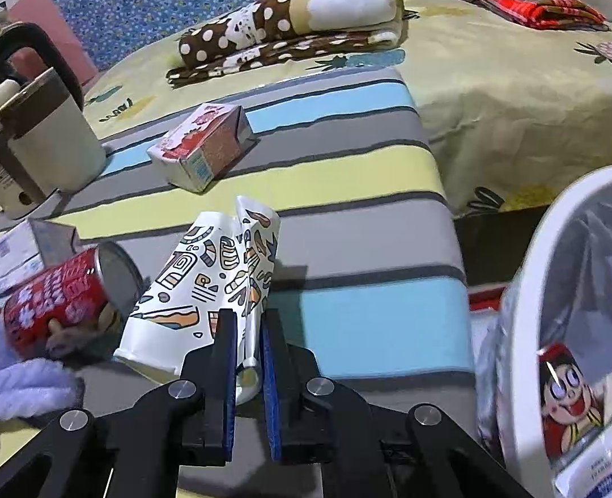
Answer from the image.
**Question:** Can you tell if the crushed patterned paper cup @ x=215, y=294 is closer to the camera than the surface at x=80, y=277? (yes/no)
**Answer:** yes

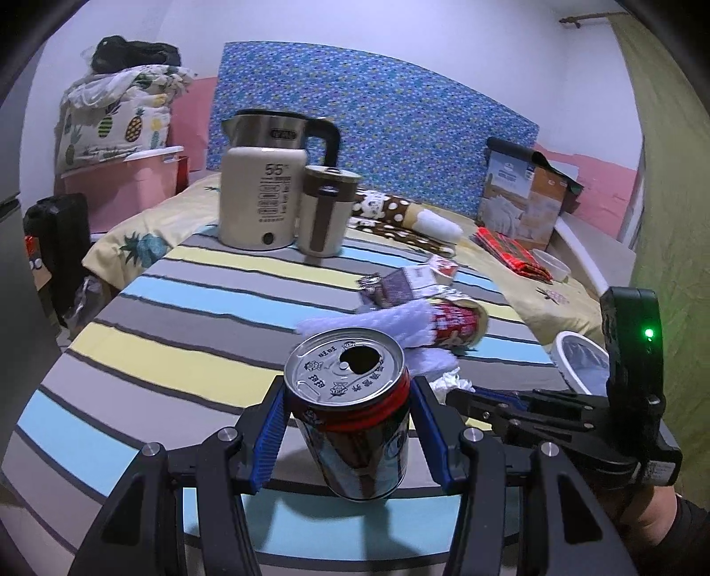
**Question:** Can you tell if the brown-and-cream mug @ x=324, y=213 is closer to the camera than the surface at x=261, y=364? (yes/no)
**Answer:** no

